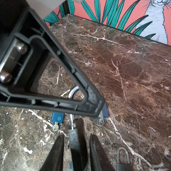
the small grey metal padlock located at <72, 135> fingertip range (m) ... 0.012
